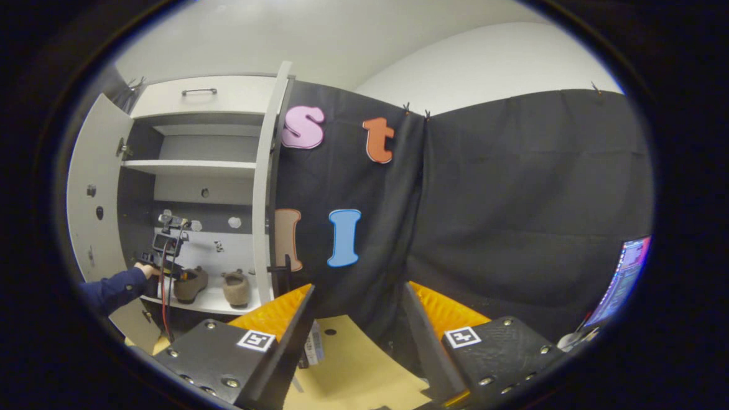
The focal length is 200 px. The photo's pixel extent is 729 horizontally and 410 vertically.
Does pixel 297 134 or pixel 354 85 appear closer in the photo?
pixel 297 134

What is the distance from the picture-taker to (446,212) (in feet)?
2.92

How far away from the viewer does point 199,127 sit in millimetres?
427

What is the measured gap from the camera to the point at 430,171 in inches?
39.83

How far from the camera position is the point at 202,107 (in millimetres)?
324

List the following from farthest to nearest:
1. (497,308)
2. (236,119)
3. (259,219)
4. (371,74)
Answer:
(371,74) → (497,308) → (236,119) → (259,219)

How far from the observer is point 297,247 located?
760 mm

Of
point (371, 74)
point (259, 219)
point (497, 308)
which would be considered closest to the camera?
point (259, 219)

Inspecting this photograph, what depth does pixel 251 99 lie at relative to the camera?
0.39 metres

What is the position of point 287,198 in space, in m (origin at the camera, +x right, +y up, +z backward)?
(-0.301, 0.027, -0.735)

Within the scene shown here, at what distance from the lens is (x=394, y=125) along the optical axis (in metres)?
1.02

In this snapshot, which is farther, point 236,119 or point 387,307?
point 387,307

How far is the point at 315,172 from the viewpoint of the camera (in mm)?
787

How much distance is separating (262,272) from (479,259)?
811 millimetres

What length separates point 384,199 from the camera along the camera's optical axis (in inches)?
37.09

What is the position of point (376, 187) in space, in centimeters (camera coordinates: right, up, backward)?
(5.7, 9.2, -92.3)

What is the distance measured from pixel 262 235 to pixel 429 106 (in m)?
1.71

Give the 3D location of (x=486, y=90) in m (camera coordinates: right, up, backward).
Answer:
(0.900, 0.942, -1.027)

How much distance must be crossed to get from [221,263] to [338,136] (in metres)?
0.78

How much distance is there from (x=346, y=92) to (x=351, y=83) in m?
2.19

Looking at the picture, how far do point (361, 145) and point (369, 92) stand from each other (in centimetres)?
196.7

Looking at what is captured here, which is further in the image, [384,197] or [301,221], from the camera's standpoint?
[384,197]

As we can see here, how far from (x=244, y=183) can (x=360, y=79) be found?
275.5 cm
